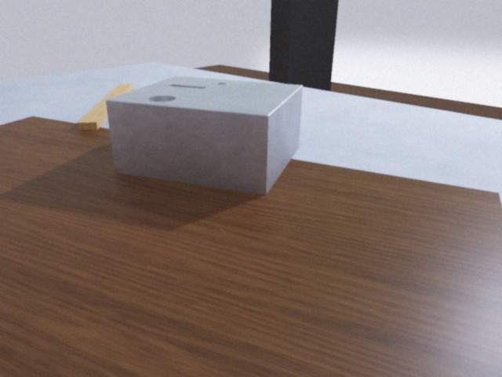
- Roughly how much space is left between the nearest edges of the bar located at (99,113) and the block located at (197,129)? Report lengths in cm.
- 7.0 cm
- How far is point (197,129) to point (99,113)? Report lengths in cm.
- 18.1 cm
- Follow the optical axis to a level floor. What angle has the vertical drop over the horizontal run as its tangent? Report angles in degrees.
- 25 deg
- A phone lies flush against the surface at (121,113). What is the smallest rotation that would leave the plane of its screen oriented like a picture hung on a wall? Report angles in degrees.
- 0 deg
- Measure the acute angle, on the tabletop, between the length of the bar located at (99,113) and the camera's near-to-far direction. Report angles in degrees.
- 5 deg
